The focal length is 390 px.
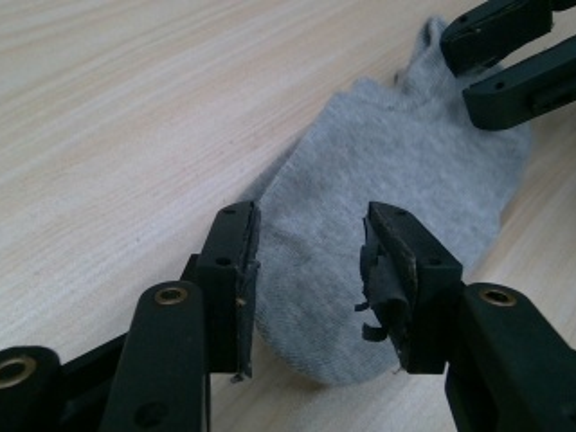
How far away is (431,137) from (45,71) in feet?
0.556

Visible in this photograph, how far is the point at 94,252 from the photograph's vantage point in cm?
13.0

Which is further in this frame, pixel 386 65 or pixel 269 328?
pixel 386 65

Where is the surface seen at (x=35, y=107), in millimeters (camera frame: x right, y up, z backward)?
(-102, 44, -154)

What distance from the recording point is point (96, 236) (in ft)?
0.436

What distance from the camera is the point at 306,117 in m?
0.177

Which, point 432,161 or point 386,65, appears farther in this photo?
point 386,65

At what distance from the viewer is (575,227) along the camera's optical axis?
0.173 metres

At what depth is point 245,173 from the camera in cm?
15.6

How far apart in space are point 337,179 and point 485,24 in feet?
0.298

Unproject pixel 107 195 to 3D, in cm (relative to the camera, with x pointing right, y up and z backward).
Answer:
(-6.6, 0.8, -14.1)

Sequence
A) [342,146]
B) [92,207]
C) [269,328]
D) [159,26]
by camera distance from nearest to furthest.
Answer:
[269,328]
[92,207]
[342,146]
[159,26]

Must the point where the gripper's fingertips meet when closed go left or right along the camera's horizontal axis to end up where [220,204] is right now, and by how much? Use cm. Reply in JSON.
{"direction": "left", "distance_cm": 3.3}

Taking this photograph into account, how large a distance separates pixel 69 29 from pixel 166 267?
0.129 metres

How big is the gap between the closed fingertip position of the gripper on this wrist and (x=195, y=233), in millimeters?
48

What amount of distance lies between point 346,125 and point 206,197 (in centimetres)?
6.5

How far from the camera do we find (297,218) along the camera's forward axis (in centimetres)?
13.5

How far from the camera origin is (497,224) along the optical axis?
163 mm

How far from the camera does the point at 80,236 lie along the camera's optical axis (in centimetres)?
13.2

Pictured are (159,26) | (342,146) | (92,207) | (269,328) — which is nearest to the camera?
(269,328)

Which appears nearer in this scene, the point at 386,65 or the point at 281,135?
the point at 281,135

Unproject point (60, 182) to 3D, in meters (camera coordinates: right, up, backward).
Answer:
(-0.083, 0.012, -0.140)

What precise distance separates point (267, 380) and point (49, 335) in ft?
0.221

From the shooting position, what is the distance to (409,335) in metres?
0.066

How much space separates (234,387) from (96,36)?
166mm

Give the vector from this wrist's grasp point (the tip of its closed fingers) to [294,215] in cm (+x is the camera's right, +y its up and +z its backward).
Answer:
(-0.5, 0.8, -2.1)

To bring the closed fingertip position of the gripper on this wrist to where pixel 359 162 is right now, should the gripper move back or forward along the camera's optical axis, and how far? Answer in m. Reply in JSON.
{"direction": "forward", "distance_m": 0.046}
